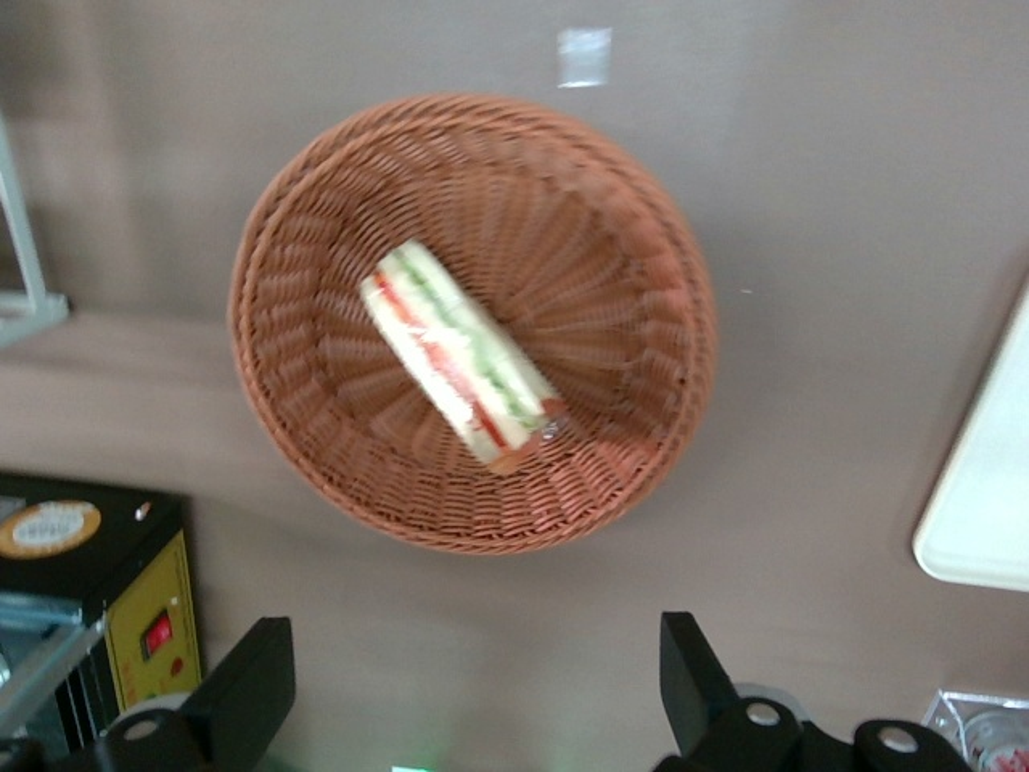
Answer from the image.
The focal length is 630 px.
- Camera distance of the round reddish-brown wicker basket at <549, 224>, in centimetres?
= 39.1
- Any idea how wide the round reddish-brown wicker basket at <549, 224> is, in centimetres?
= 29.0
